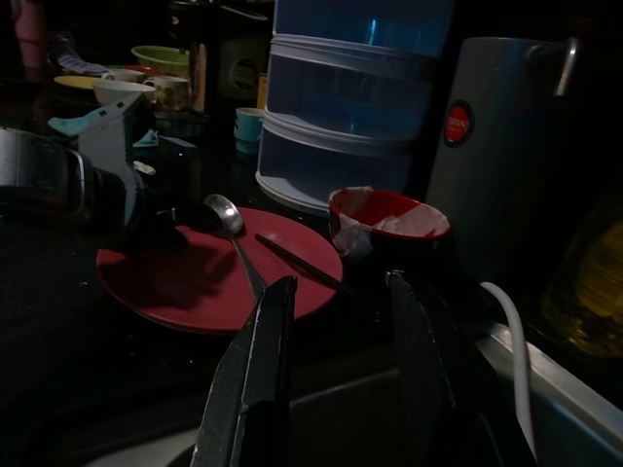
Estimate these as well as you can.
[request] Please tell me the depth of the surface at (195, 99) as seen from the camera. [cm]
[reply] 88.8 cm
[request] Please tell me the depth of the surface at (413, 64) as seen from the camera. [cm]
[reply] 49.9 cm
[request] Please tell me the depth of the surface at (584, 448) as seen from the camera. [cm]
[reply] 32.4 cm
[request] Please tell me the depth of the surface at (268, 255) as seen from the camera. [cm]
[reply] 41.6 cm
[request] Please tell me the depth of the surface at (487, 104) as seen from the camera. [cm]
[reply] 39.2 cm
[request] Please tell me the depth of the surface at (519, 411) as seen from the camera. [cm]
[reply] 35.1 cm
